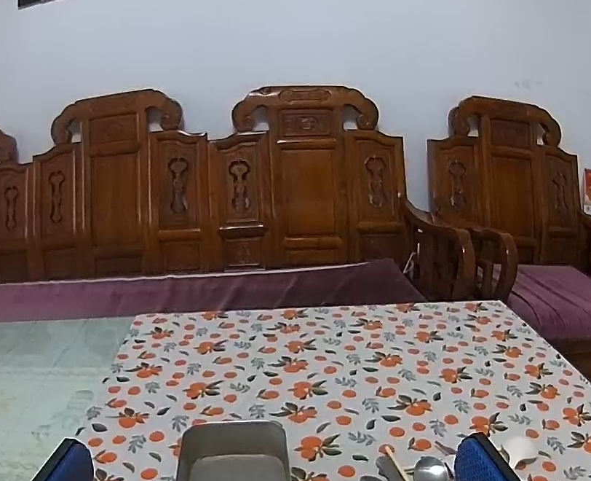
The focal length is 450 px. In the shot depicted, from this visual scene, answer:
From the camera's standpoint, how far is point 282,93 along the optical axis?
157.0 centimetres

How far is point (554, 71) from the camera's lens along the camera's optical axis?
5.246ft

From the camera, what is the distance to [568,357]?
1081mm

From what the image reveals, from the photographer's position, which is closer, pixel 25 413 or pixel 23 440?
pixel 23 440

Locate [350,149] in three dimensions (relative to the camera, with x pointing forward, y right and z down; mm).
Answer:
(1607, 200, -336)

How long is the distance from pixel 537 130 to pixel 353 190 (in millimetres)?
853

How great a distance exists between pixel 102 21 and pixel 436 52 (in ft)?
4.185

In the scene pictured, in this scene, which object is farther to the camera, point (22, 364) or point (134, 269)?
point (134, 269)

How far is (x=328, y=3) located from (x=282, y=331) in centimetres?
128.3

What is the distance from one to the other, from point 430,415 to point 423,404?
0.098 ft

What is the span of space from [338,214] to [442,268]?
503 millimetres

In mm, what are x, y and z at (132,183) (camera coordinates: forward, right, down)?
(1566, -591, -224)

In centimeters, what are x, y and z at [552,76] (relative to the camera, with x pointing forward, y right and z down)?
(160.5, 108.8, -74.5)

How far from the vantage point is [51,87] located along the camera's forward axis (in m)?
1.521

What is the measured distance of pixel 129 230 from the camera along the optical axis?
5.126 ft

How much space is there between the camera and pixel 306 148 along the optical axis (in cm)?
160.0

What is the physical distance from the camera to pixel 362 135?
1607mm

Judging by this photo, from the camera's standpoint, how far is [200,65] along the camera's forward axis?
1552mm

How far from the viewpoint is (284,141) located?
1.596 meters

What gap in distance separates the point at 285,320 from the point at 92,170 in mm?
1081

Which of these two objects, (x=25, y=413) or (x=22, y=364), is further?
(x=22, y=364)

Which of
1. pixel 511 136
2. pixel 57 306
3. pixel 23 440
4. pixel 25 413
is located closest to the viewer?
pixel 23 440

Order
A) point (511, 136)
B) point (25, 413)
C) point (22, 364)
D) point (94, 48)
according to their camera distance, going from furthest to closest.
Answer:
1. point (511, 136)
2. point (94, 48)
3. point (22, 364)
4. point (25, 413)
